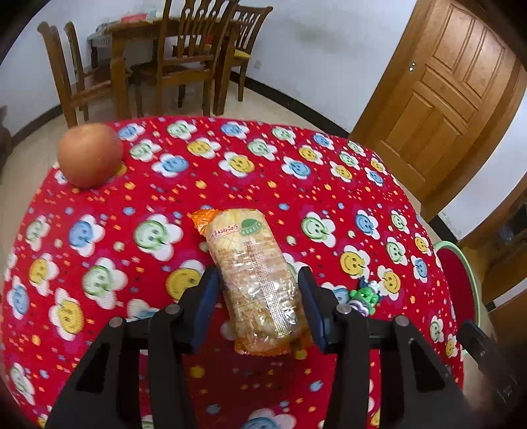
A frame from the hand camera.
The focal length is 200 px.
Query: Could you tell me the width of the snack packet? Tell me briefly.
Result: Probably around 3.9 cm.
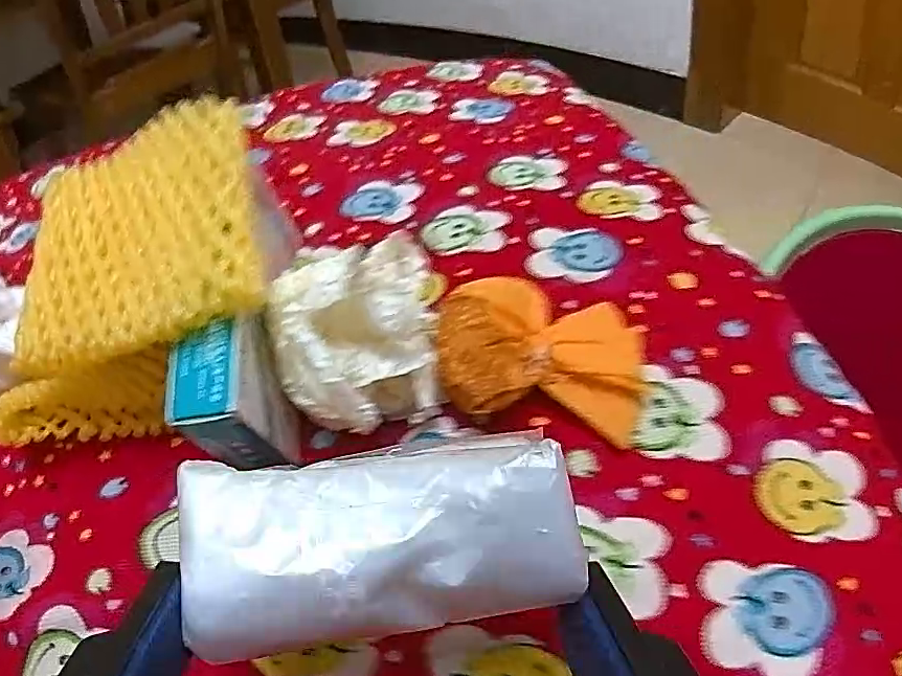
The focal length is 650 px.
Query: Could you tell me the width of the white plastic-wrapped packet seen at (x=401, y=540)? Tell me briefly.
Result: Probably around 3.0 cm.
